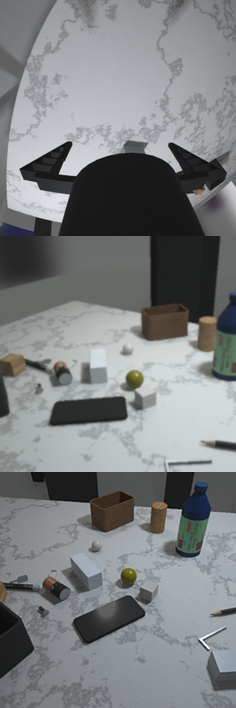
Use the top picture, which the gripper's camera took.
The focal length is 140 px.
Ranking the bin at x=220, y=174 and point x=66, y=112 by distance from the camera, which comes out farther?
the bin at x=220, y=174
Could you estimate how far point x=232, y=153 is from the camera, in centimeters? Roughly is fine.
52 centimeters from the camera.
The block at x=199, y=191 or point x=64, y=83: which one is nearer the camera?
The closer one is point x=64, y=83.
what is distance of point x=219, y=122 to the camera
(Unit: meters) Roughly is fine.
It's 0.38 meters away.
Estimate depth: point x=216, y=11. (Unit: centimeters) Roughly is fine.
Maybe 20 centimeters.
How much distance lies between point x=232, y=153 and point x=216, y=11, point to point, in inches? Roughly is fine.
24 inches or so.
